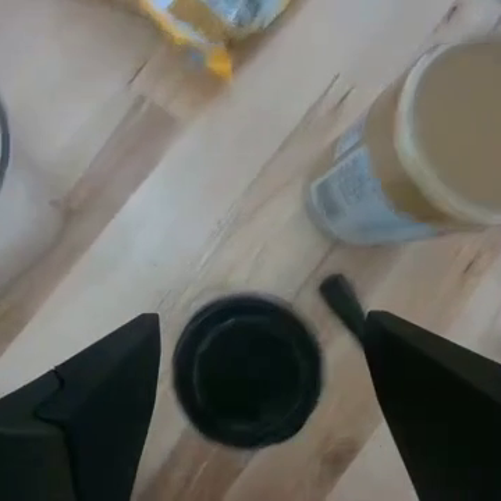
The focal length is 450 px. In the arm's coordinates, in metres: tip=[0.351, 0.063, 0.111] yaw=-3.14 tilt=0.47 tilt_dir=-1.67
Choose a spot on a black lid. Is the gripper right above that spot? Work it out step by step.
Black lid: pixel (247, 369)
Going straight down, the gripper lands at: (260, 329)
Error right in the picture ≈ -0.004 m
Error up in the picture ≈ -0.011 m
Picture right, in the arm's axes = (cos(yaw), sin(yaw)) = (cos(-3.14), sin(-3.14)) = (-1.000, -0.002)
Picture up, in the arm's axes = (-sin(yaw), cos(yaw)) = (0.002, -1.000)
Move = error right × picture right + error up × picture up = -0.004 × (-1.000, -0.002) + (-0.011) × (0.002, -1.000) = (0.004, 0.011) m
Target = tip + move = (0.351, 0.063) + (0.004, 0.011) = (0.355, 0.074) m
Length of the move = √(0.004² + 0.011²) = 0.012 m
Lined up (within 0.02 m)? 0.012 < 0.02, so yes
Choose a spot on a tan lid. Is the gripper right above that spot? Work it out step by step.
Tan lid: pixel (476, 132)
Going straight down, the gripper lands at: (260, 329)
Error right in the picture ≈ 0.064 m
Error up in the picture ≈ 0.057 m
Picture right, in the arm's axes = (cos(yaw), sin(yaw)) = (cos(-3.14), sin(-3.14)) = (-1.000, -0.002)
Picture up, in the arm's axes = (-sin(yaw), cos(yaw)) = (0.002, -1.000)
Move = error right × picture right + error up × picture up = 0.064 × (-1.000, -0.002) + 0.057 × (0.002, -1.000) = (-0.064, -0.057) m
Target = tip + move = (0.351, 0.063) + (-0.064, -0.057) = (0.287, 0.006) m
Length of the move = √((-0.064)² + (-0.057)²) = 0.086 m
Lined up (within 0.02 m)? 0.086 ≥ 0.02, so no
